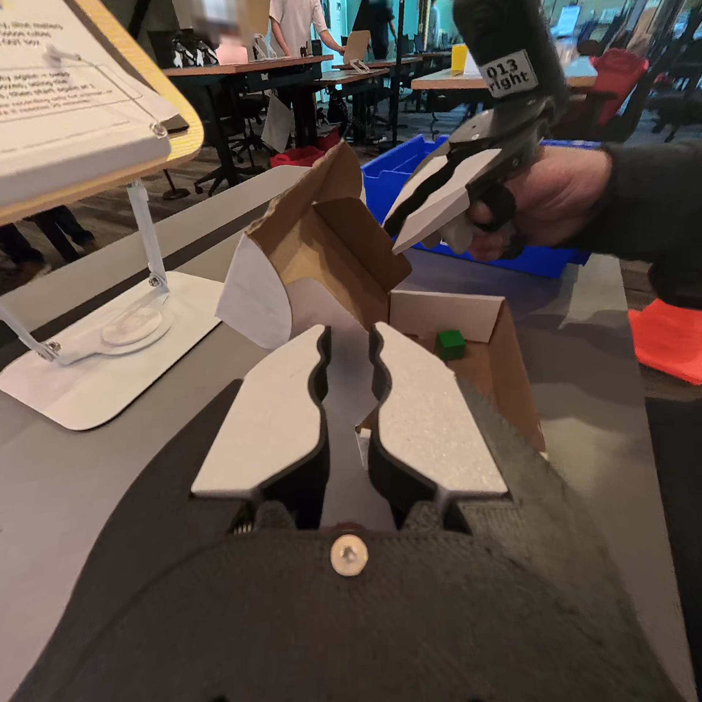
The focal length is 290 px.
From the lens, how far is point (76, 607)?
4.7 centimetres

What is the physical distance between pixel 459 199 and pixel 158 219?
2982 millimetres

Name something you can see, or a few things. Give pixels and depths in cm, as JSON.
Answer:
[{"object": "open mailer box", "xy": [494, 364], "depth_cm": 26.8}, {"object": "white stand", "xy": [114, 342], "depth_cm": 31.9}, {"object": "green cube", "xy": [450, 344], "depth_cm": 26.8}, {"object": "orange-red cloth", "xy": [668, 338], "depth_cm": 111.7}]

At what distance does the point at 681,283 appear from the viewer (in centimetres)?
24.5

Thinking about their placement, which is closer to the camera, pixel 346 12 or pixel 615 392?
pixel 615 392

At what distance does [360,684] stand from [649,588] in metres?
0.226

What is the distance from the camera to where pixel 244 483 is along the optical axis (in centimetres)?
6.4

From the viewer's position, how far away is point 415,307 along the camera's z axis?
0.284 m

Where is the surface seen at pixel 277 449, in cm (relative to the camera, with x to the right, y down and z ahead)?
(-1.8, 2.4, 7.1)

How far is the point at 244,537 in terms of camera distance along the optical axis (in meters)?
0.051

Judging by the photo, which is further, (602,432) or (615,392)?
(615,392)

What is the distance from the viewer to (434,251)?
427 millimetres

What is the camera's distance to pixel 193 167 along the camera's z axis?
351.4 cm

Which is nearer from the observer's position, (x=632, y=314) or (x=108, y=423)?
(x=108, y=423)

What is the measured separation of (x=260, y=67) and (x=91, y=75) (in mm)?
2231

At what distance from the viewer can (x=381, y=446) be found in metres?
0.072

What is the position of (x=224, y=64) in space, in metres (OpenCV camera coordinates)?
(-0.811, -1.837, 1.886)

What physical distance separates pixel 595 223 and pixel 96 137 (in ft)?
1.370
